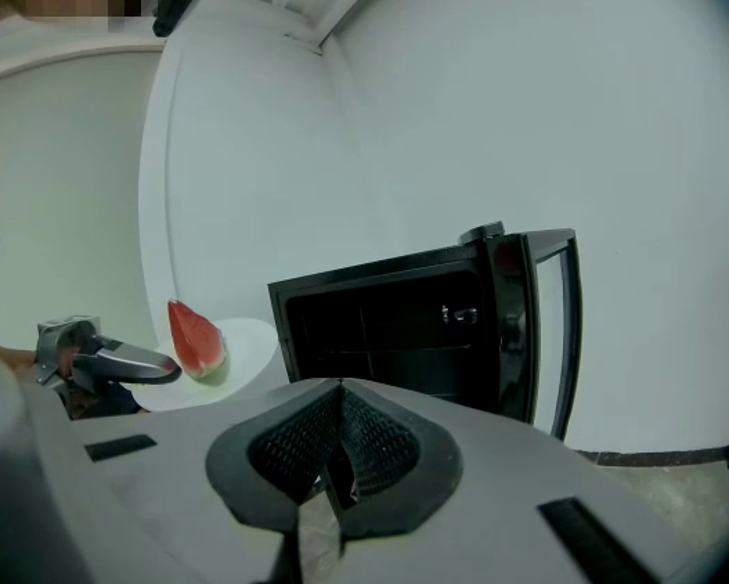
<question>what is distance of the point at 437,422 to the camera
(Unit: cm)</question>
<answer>That's 7.0 centimeters.</answer>
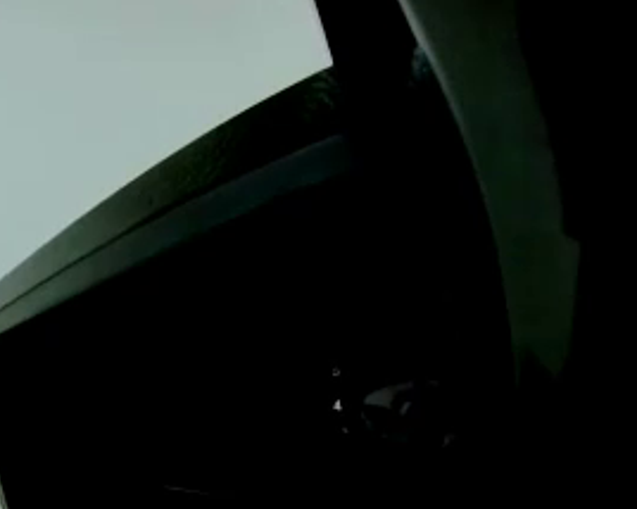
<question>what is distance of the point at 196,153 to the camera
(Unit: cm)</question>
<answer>That's 9.7 centimeters.</answer>
